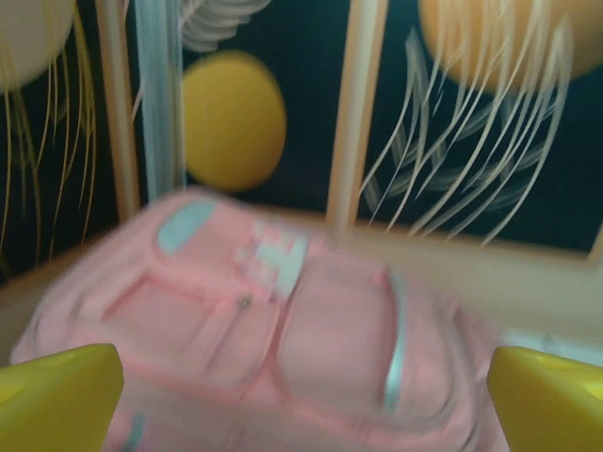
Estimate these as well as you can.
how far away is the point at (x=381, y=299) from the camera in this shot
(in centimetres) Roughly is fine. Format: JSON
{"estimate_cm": 38}

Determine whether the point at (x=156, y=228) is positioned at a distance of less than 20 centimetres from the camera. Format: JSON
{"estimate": false}

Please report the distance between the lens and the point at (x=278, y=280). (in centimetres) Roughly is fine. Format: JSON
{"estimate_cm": 40}

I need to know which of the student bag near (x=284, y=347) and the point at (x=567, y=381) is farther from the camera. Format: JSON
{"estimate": "student bag near (x=284, y=347)"}

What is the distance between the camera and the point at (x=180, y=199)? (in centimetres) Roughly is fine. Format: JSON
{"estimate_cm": 46}

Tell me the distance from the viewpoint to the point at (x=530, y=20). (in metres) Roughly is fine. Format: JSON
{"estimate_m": 0.41}

